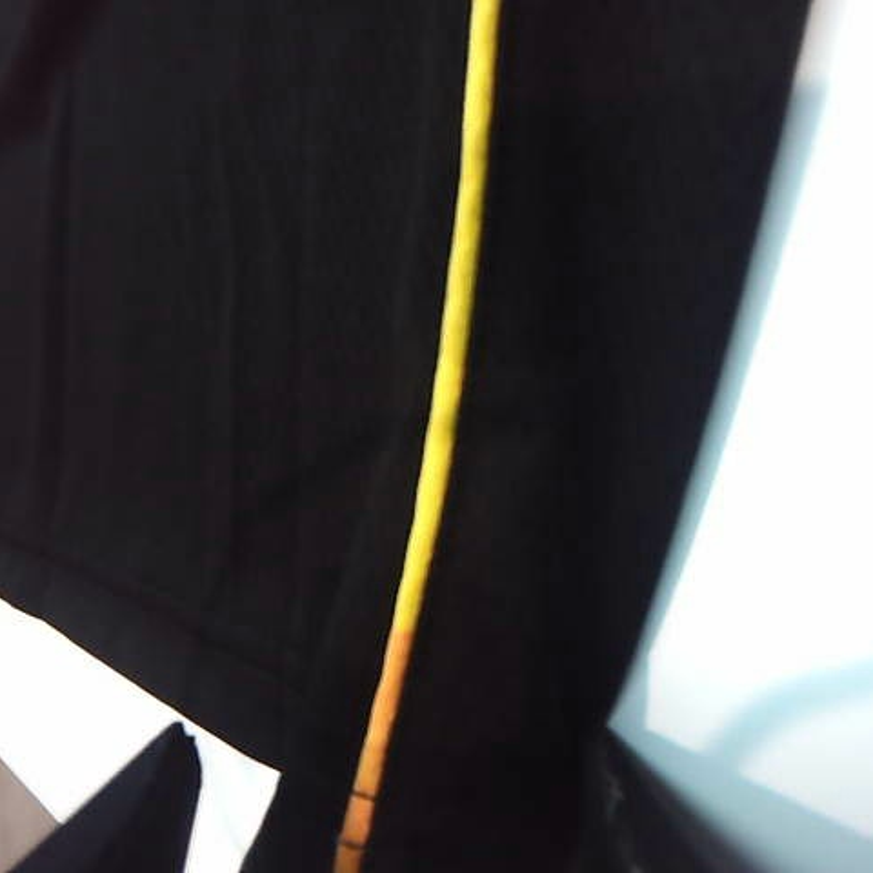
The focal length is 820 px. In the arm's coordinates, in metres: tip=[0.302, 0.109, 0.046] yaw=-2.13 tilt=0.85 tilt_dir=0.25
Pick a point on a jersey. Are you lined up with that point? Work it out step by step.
Jersey: at (153, 328)
Spot straight below the gripper: (507, 710)
Error right in the image ≈ -0.093 m
Error up in the image ≈ 0.058 m
Image right, in the arm's axes = (cos(yaw), sin(yaw)) = (cos(-2.13), sin(-2.13)) = (-0.531, -0.848)
Image up, in the arm's axes = (-sin(yaw), cos(yaw)) = (0.848, -0.531)
Move = error right · image right + error up · image up = -0.093 · (-0.531, -0.848) + 0.058 · (0.848, -0.531) = (0.099, 0.048) m
Goal = tip + move = (0.302, 0.109) + (0.099, 0.048) = (0.401, 0.157) m
Length of the move = √(0.099² + 0.048²) = 0.110 m
Lined up (within 0.02 m)? 0.110 ≥ 0.02, so no
